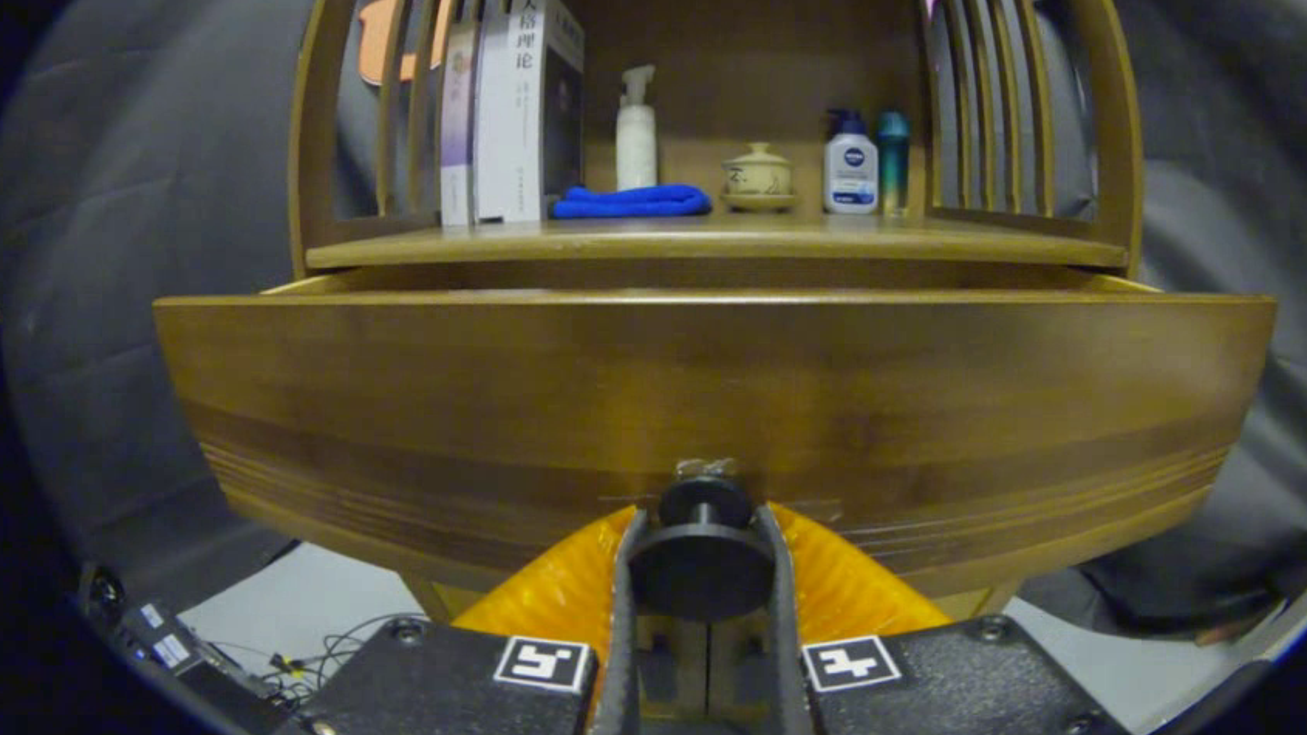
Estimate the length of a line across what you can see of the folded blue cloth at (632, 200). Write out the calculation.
Physical size ≈ 14.1 cm
Opposite edges: (554, 203), (708, 199)
Size in pixels = sqrt((708 - 554)^2 + (203 - 199)^2) = 154 px
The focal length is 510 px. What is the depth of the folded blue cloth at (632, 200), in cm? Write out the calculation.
Distance = focal length * physical size / size in pixels = 510 * 14.1 / 154 = 46.7 cm
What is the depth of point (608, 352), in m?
0.133
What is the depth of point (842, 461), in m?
0.142
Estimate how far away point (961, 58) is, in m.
0.417
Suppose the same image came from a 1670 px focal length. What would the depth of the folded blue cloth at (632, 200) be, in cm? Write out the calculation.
Distance = focal length * physical size / size in pixels = 1670 * 14.1 / 154 = 152.9 cm
